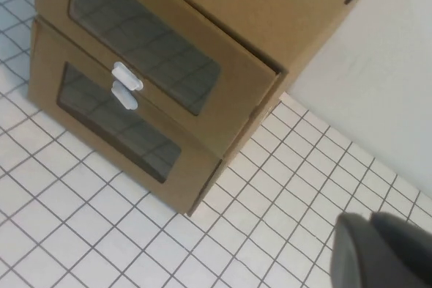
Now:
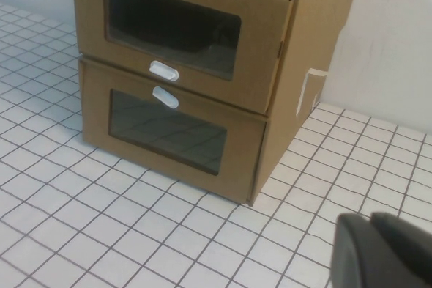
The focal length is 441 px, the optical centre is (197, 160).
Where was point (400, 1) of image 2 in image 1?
[398, 31]
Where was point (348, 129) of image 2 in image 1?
[304, 137]
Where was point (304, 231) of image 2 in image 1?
[233, 255]
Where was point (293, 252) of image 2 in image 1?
[217, 277]
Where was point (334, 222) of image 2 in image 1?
[262, 248]
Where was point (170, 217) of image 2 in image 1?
[106, 216]
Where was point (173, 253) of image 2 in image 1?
[101, 260]
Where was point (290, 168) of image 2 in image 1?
[237, 176]
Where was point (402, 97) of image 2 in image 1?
[365, 119]
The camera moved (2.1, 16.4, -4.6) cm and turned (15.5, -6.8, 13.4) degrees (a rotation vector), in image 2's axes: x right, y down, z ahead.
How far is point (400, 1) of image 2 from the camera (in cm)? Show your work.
Same point in image 1: (398, 31)
Lens distortion: small
Without the rotation = (398, 31) rotated by (-15.5, 6.8, -13.4) degrees = (429, 100)
Parallax in y = 100 - 1 = 99 px
Pixels from centre = 100 - 160 = -60 px
Depth = (focal length * move down - pixels from centre * move ahead) / parallax = (441 * 16.4 - (-60) * (-4.6)) / 99 = (7232.4 - 276) / 99 = 6956.4 / 99 = 70.3 cm
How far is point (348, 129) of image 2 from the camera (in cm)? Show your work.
Same point in image 1: (304, 137)
Lens distortion: small
Without the rotation = (304, 137) rotated by (-15.5, 6.8, -13.4) degrees = (369, 226)
Parallax in y = 226 - 129 = 97 px
Pixels from centre = 226 - 160 = 66 px
Depth = (focal length * move down - pixels from centre * move ahead) / parallax = (441 * 16.4 - 66 * (-4.6)) / 97 = (7232.4 - (-303.6)) / 97 = 7536 / 97 = 77.7 cm
